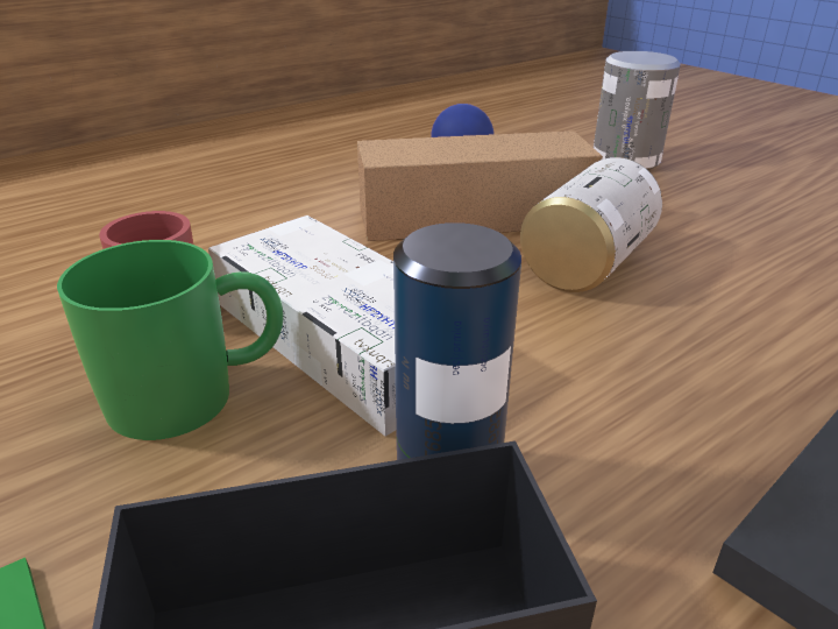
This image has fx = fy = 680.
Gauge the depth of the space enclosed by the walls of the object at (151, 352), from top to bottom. Approx. 8.4 cm.
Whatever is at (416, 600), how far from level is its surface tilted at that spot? Approx. 0 degrees.
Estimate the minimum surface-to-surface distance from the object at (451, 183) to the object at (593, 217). Approx. 0.5 cm.
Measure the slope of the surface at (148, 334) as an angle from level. Approx. 89 degrees.
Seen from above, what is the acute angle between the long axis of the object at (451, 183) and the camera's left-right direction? Approx. 9 degrees.
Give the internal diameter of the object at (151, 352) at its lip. Approx. 7.3 cm.
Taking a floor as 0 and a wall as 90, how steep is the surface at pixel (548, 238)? Approx. 90 degrees.
